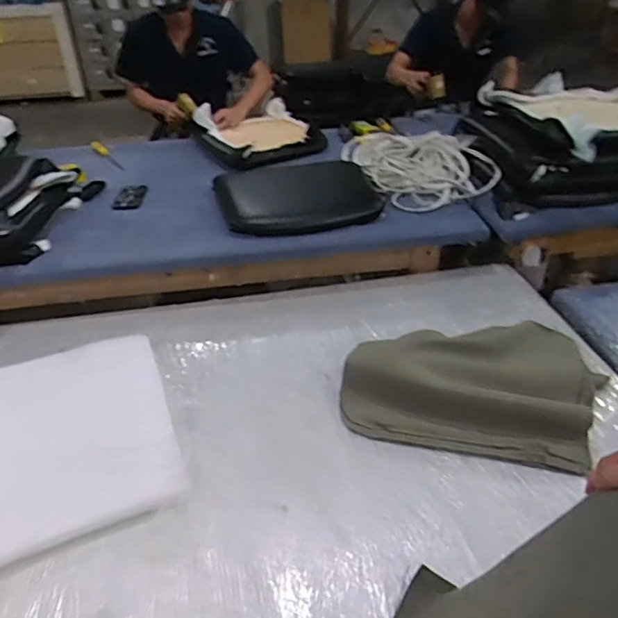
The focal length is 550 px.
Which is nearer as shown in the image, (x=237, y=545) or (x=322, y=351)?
(x=237, y=545)

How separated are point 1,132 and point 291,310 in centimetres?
141.3

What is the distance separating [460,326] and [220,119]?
1311 millimetres

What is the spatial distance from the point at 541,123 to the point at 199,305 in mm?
1099

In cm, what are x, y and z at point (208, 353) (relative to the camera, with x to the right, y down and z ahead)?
(-23.4, 10.3, 128.5)

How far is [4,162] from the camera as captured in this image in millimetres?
1735

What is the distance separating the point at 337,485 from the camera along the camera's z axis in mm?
993

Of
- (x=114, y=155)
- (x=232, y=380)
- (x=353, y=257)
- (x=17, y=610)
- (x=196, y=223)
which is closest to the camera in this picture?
(x=17, y=610)

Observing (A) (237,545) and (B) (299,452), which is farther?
(B) (299,452)

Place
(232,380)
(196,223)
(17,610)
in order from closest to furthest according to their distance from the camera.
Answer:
(17,610)
(232,380)
(196,223)

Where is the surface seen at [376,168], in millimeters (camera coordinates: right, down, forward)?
(209, -439, 1718)

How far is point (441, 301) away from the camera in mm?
1460

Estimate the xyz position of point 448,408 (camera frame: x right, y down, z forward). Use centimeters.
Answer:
(27.2, 19.4, 107.0)

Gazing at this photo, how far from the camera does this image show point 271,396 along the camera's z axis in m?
1.182

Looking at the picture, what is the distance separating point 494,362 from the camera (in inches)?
44.63

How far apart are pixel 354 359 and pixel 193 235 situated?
706mm

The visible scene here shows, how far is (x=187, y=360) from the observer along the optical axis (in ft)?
4.110

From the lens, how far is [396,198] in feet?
5.284

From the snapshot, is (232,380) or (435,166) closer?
(232,380)

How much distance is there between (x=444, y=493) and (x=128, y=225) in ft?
3.830

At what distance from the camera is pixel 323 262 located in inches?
58.33

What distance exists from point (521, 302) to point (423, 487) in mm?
643

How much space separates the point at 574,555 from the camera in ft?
1.778
